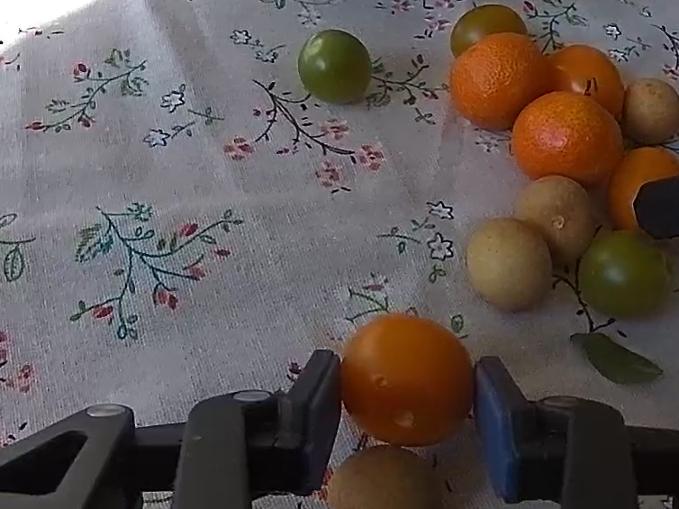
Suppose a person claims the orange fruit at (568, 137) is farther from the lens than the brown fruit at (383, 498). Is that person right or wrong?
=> right
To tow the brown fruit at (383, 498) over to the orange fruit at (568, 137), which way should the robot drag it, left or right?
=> right
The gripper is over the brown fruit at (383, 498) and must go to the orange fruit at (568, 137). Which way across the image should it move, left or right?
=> right
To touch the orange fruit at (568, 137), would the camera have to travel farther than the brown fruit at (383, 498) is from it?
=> yes
